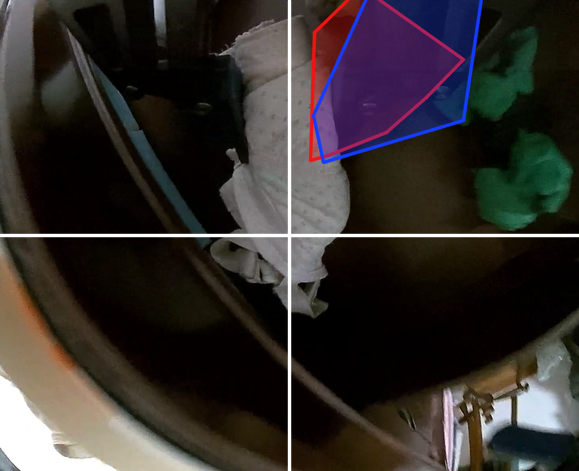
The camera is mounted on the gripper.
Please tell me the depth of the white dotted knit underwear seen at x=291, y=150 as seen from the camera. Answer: About 8.9 centimeters.
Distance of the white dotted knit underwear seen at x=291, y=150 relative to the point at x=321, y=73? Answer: About 3.2 centimeters.
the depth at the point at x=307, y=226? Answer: About 10.8 centimeters.
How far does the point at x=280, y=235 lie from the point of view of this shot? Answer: About 11.4 centimeters.
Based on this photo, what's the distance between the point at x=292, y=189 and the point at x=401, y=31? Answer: About 7.2 centimeters.
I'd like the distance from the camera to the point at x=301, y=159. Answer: About 9.1 centimeters.
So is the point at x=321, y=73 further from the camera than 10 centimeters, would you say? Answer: No.
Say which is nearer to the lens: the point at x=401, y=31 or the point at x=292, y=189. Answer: The point at x=401, y=31.
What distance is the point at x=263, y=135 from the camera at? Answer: About 8.7 centimeters.
